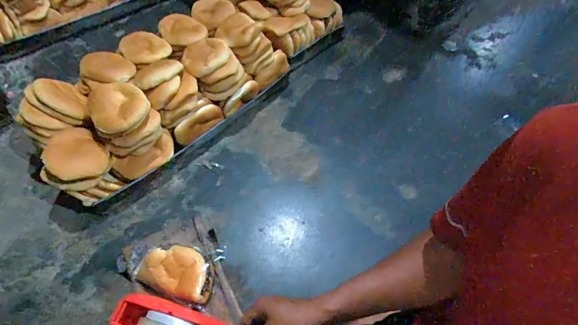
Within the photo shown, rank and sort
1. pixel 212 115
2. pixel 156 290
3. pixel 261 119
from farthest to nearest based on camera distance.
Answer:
pixel 261 119
pixel 212 115
pixel 156 290

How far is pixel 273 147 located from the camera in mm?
1124

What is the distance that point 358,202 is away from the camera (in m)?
0.974

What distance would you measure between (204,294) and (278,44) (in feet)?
3.172

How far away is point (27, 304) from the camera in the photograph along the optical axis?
2.554 feet

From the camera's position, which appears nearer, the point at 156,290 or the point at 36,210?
the point at 156,290

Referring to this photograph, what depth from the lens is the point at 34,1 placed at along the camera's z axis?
127.0 centimetres

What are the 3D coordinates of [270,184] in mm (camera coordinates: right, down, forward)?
(-61, 72, 1050)

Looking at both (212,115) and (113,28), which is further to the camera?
(113,28)

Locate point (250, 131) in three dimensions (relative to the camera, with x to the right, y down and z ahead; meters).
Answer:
(-0.132, -0.107, 1.113)

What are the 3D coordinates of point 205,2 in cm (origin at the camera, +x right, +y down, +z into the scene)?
(-30.0, -57.3, 115.2)

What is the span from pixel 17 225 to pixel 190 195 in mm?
463

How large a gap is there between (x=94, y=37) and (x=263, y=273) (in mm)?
1233

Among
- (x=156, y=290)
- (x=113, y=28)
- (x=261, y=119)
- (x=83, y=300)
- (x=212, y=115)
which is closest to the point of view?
(x=156, y=290)

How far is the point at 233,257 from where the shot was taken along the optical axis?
86.2 centimetres

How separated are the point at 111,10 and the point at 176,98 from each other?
838 millimetres

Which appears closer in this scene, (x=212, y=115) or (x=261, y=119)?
(x=212, y=115)

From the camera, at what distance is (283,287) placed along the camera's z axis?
2.867 ft

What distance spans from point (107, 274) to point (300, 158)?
652 millimetres

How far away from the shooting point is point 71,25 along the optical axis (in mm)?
1328

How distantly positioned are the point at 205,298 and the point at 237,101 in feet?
2.158

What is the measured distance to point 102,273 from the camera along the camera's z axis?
0.838 m

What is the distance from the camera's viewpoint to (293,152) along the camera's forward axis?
3.666 ft
